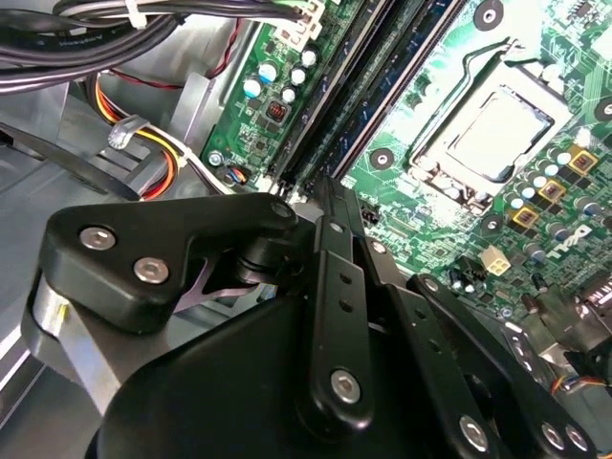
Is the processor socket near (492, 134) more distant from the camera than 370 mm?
No.

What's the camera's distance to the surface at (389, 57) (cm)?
Approximately 16.3 cm.

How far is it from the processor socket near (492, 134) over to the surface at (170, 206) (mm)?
Approximately 154 mm.

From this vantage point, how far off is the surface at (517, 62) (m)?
Approximately 0.165 m.

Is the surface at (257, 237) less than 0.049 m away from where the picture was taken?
No.

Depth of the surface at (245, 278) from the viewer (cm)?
Approximately 11.0 cm.

